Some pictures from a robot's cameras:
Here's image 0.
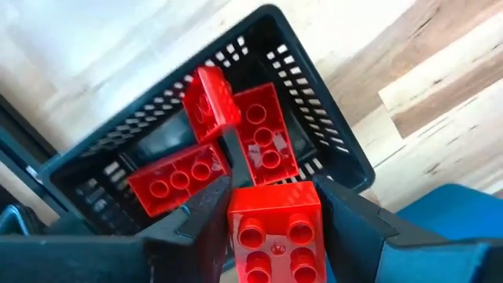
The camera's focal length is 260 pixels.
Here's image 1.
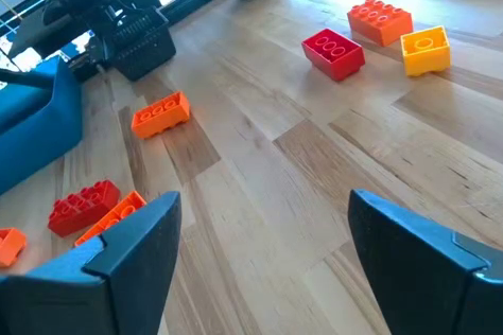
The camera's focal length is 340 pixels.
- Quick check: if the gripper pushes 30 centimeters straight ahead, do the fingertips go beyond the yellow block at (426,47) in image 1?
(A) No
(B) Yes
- B
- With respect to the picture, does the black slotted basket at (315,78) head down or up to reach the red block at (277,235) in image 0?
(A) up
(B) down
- B
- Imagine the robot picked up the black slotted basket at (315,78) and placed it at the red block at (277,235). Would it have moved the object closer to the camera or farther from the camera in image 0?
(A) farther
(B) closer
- B
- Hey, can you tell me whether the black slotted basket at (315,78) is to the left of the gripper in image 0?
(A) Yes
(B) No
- B
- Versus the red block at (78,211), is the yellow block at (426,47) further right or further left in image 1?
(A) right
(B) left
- A
